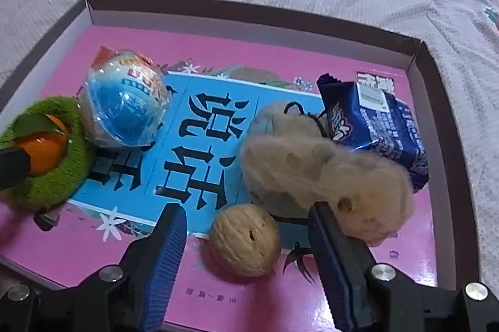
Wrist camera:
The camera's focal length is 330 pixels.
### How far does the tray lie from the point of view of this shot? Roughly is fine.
Looks like 23 cm.

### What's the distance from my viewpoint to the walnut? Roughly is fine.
13 cm.

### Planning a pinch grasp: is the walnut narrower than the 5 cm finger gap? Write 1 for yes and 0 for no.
1

